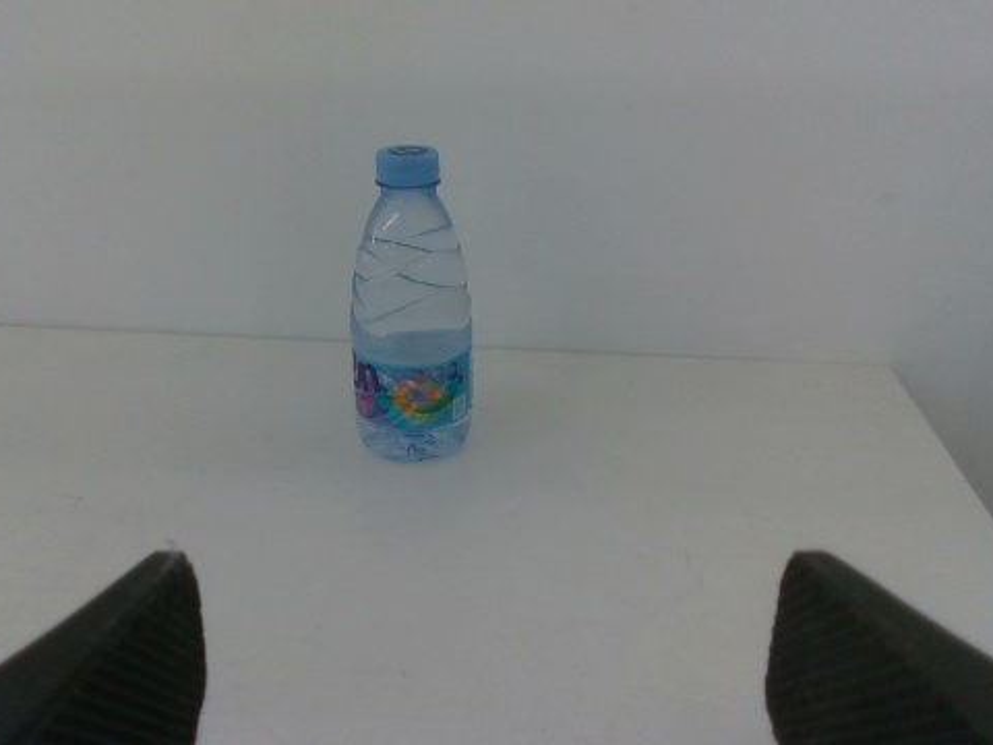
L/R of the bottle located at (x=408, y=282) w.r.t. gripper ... Left.
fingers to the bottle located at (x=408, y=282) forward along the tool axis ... 34.8 cm.
